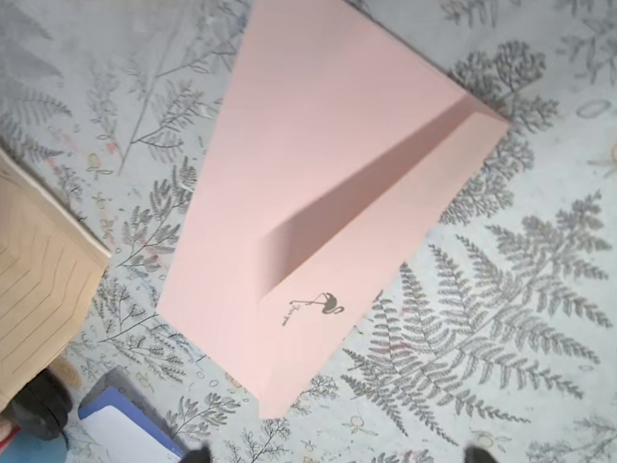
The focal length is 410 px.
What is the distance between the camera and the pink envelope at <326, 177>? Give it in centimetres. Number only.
18.8
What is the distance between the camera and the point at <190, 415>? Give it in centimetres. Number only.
32.7
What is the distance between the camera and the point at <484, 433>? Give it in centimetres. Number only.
20.6
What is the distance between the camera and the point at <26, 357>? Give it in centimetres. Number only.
34.3
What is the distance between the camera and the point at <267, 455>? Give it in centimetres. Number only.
30.2
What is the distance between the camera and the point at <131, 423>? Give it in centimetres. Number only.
34.9
